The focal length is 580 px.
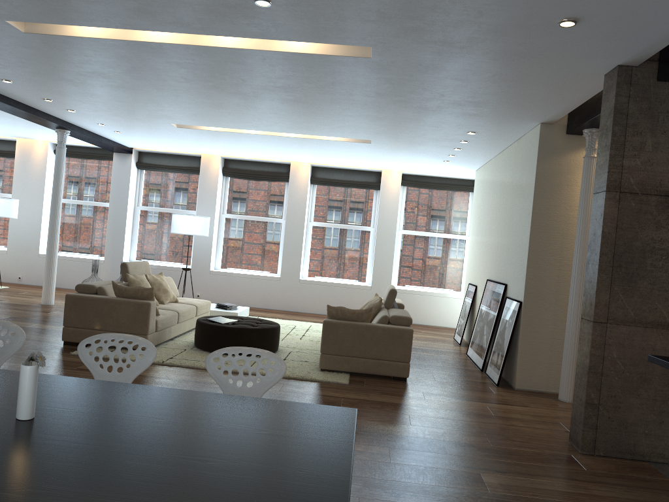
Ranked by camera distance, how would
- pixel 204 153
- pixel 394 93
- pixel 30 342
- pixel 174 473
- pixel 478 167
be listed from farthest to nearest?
pixel 204 153
pixel 478 167
pixel 30 342
pixel 394 93
pixel 174 473

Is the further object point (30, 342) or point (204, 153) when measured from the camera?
point (204, 153)

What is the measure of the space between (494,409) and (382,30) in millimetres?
3595

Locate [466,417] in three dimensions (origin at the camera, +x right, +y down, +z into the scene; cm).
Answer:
(118, 149, 519)

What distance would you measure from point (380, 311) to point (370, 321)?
20 cm

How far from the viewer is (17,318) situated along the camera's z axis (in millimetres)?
8034

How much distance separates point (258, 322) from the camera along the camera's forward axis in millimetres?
7369

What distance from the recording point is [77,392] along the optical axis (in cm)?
236

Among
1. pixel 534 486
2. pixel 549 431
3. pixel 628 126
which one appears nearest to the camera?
pixel 534 486

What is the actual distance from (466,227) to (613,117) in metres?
7.44

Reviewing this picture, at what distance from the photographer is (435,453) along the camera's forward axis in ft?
13.6

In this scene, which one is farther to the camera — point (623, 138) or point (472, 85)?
point (472, 85)

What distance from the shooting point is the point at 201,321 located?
7.00 meters

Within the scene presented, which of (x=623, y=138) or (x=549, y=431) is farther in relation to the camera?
(x=549, y=431)

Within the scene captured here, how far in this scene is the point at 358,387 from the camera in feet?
19.4

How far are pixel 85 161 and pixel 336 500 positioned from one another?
12259 mm

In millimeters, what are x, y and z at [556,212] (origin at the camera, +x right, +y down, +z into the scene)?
(2481, -426, 6461)

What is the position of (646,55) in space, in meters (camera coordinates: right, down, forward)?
(2.26, -1.41, 4.19)

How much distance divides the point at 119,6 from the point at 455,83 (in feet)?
9.49

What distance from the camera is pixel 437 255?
1183 cm

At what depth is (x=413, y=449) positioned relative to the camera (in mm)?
4211

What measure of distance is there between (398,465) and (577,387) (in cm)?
173

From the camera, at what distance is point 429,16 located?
12.7 feet
